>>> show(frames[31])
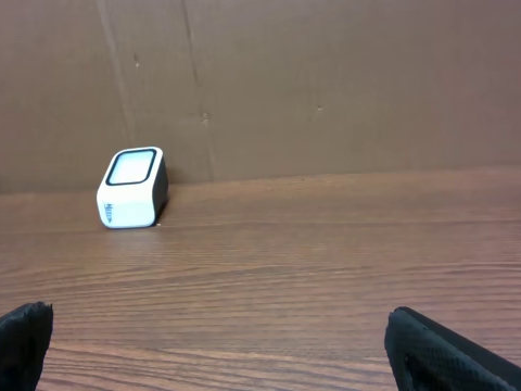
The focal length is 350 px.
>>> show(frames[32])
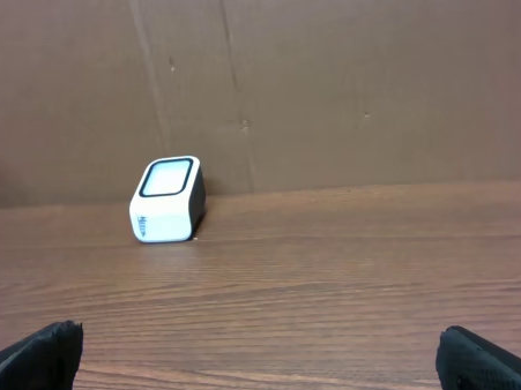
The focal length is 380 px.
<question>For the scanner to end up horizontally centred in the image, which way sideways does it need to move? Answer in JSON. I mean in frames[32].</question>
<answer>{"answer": "right"}</answer>
